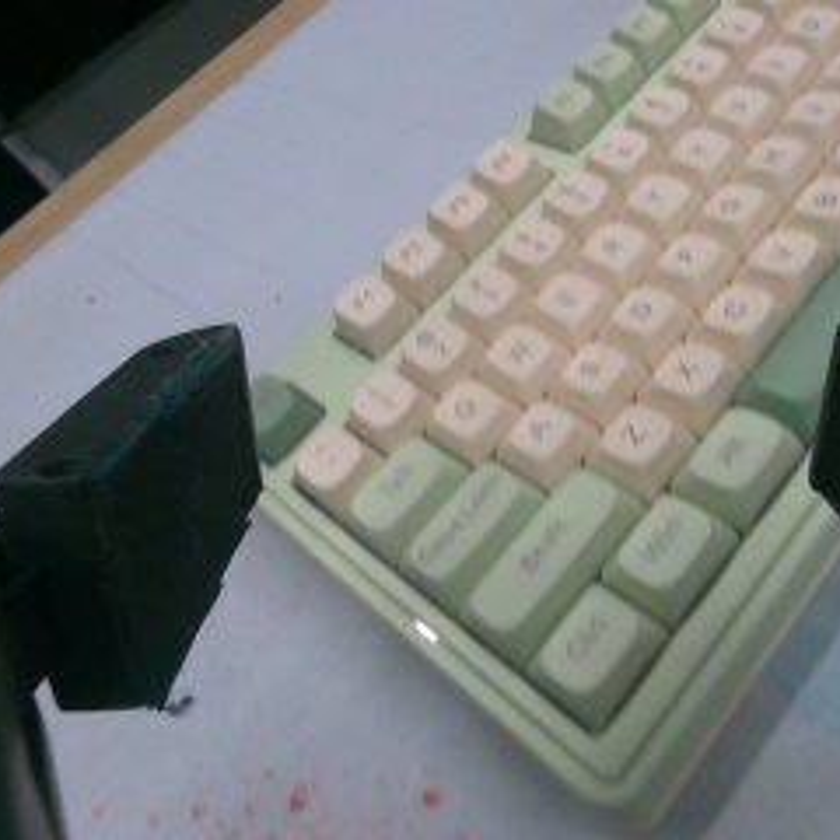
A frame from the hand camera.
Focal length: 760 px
Q: In this photo, would you say the keyboard at (799, 166) is down or up from the Ctrl key at (596, 656)? Format: JSON
A: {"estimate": "up"}
Q: To place the keyboard at (799, 166) at the Ctrl key at (596, 656), which direction across the image would it travel, left or right? Format: JSON
A: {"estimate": "left"}
Q: I'm curious, is the Ctrl key at (596, 656) narrower than 40 millimetres? Format: JSON
A: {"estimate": true}
